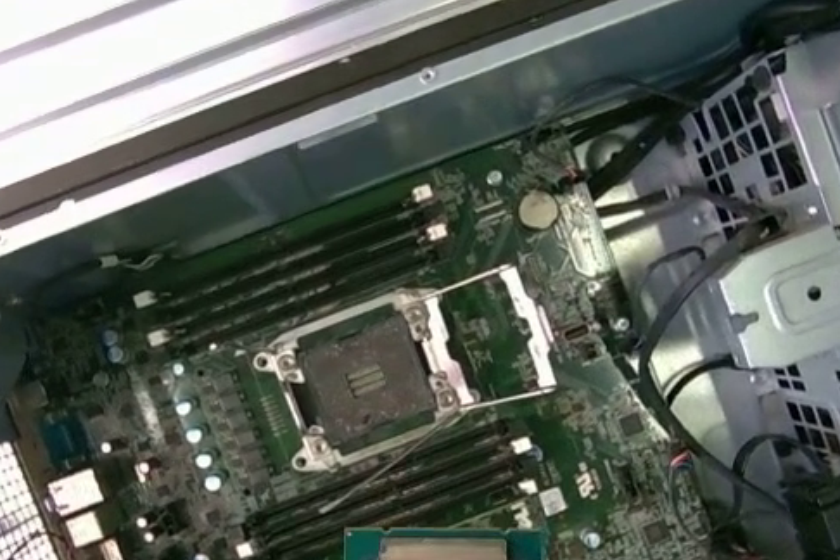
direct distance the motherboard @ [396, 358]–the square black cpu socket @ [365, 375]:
1.8 centimeters.
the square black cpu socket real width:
6.2 centimeters.
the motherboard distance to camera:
35.5 centimeters.
